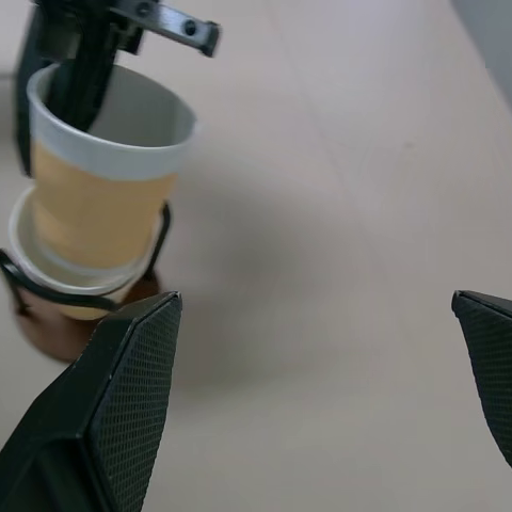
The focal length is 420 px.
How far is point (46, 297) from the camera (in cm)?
20.9
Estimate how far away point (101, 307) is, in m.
0.223
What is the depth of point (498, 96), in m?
0.641
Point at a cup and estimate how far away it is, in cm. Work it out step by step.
Pixel: (106, 178)
Endpoints: (33, 171), (178, 171)
Size in the image = 178 - 33 = 145 px
Physical size ≈ 6.1 cm
Depth = focal length · physical size / size in the image = 420 · 6.1 / 145 = 17.7 cm
